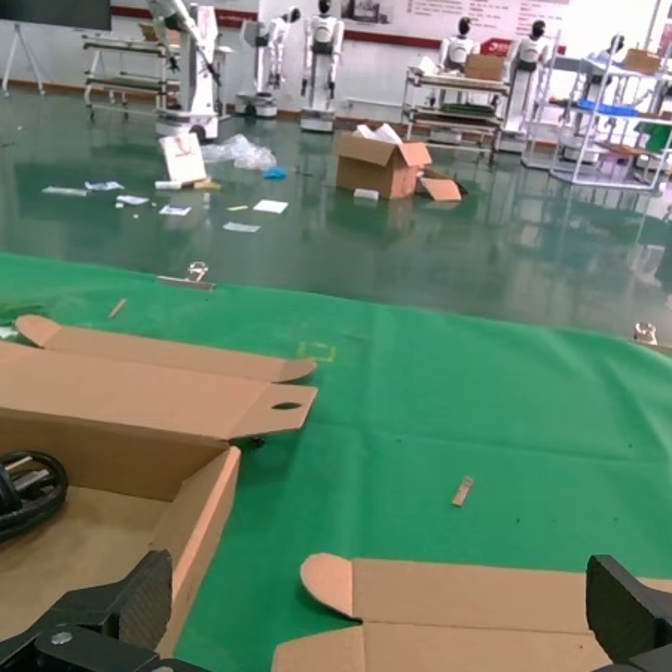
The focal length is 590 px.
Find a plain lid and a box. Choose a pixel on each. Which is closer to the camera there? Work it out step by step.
Plain lid: pixel (79, 341), depth ~ 58.5 cm
Box: pixel (382, 167), depth ~ 400.1 cm
Comparison: 58.5 < 400.1
Answer: plain lid
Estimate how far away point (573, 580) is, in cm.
37.5
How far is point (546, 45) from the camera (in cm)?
498.9
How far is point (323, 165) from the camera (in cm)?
476.9
